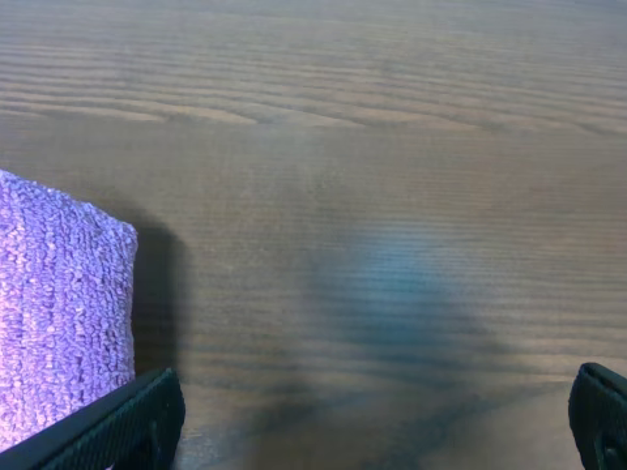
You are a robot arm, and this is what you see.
Operator: Operator check: the purple cloth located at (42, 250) left or right of TCP? Answer in JSON.
Robot: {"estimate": "left"}
Operator: Still short of the purple cloth after the jaws advance 100 mm straight ahead? Answer in JSON.
Robot: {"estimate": false}
